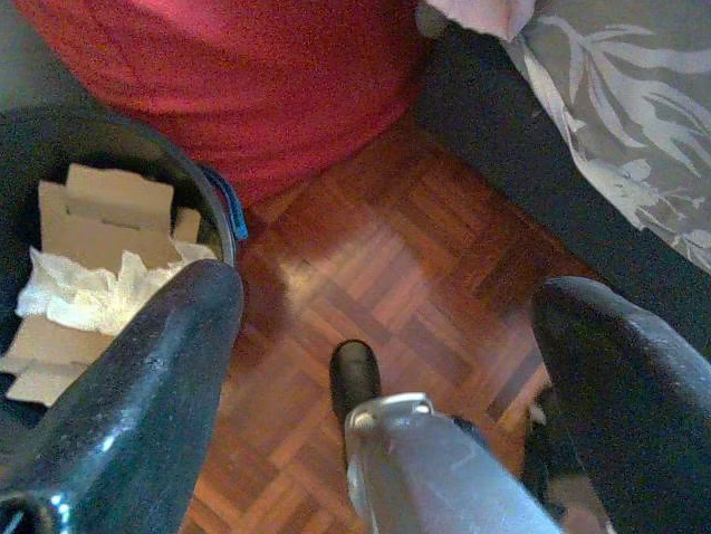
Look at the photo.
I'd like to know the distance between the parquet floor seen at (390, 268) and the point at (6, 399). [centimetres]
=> Measured point to point, the parquet floor seen at (390, 268) and the point at (6, 399) are 48.0 cm apart.
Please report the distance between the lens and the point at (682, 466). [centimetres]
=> The camera sees the point at (682, 466) at a depth of 6.0 cm.
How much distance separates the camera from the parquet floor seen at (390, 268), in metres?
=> The distance from the camera to the parquet floor seen at (390, 268) is 0.687 m.
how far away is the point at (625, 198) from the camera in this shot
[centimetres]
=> The range from the camera to the point at (625, 198) is 49.5 cm.
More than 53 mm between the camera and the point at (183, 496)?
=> yes
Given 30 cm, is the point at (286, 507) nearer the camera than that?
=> no
